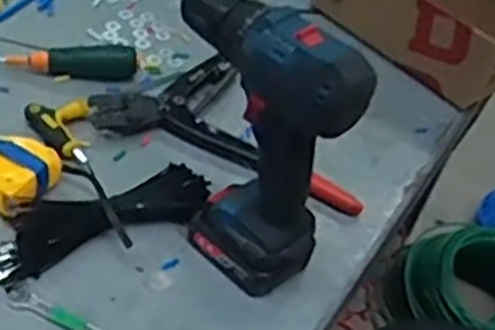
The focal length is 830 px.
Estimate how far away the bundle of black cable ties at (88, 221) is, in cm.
69.6
